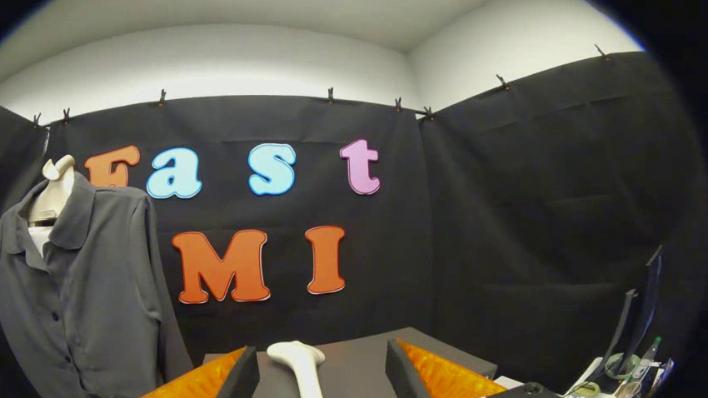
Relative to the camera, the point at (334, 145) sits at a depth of 124.2 cm.
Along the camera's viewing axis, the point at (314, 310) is 107.0 cm out.
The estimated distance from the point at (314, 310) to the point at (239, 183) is 70.8 cm.
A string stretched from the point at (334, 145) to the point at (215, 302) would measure 95.3 cm.
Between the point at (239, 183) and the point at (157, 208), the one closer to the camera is the point at (157, 208).
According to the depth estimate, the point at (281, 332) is 98.5 cm from the camera.
